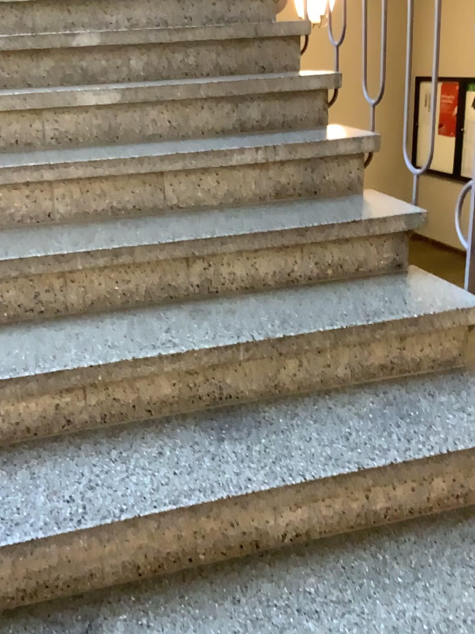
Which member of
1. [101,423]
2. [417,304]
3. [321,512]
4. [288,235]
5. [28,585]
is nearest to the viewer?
[28,585]

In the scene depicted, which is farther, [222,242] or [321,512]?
[222,242]

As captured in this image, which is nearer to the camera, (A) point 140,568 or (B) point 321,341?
(A) point 140,568

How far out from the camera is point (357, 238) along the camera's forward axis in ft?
6.05

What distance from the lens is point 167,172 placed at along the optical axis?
77.6 inches

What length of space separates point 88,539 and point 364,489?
0.53 meters

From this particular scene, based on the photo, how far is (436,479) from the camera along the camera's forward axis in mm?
1444

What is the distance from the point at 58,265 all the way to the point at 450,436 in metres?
0.97

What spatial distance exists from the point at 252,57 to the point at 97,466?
165 cm

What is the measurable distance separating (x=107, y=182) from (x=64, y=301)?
1.32 feet

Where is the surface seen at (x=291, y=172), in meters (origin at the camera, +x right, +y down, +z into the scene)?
(0.16, -0.42, 2.05)

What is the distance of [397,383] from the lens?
1.66 m

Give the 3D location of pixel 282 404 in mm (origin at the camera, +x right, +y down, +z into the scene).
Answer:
(101, 196, 1599)

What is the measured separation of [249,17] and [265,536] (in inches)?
73.0

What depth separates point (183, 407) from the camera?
1563 millimetres

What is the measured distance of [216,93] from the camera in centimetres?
224

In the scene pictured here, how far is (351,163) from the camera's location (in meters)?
2.12

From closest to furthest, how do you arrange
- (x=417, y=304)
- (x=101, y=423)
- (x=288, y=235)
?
1. (x=101, y=423)
2. (x=417, y=304)
3. (x=288, y=235)

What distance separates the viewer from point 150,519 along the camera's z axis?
1.27m

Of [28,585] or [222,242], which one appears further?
[222,242]

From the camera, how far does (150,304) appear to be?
5.78 feet

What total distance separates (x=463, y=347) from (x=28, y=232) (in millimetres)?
1153

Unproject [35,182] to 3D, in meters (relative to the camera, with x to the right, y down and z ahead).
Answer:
(-0.54, -0.36, 1.89)
